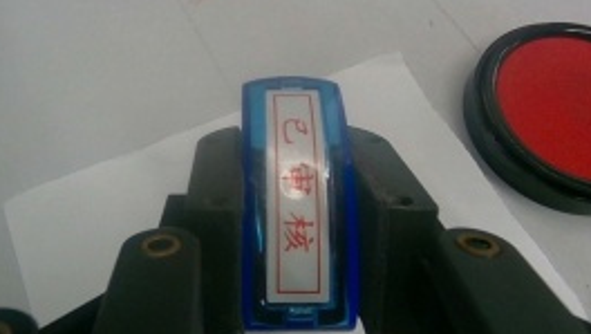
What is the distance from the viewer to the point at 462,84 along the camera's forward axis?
18.4 centimetres

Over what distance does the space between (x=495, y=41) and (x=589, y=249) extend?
7.5cm

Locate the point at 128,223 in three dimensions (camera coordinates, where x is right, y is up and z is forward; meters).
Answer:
(-0.053, -0.018, 0.152)

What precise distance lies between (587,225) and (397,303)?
0.122m

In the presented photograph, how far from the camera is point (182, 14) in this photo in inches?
7.38

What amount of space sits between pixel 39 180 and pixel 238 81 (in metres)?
0.077

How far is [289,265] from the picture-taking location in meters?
0.073

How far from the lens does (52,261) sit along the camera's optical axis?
14.4 cm

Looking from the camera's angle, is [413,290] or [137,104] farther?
[137,104]

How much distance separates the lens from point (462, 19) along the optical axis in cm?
19.7

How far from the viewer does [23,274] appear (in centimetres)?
14.2

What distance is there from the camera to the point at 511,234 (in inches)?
6.32

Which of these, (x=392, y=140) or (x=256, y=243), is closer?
(x=256, y=243)

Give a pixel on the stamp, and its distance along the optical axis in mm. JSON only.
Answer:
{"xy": [298, 209], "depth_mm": 74}

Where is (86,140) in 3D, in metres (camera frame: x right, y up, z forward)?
(-0.073, 0.009, 0.163)

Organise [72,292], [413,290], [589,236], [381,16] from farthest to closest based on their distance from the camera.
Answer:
[381,16], [589,236], [72,292], [413,290]

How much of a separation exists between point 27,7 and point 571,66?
205 mm

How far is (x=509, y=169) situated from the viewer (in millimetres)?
164
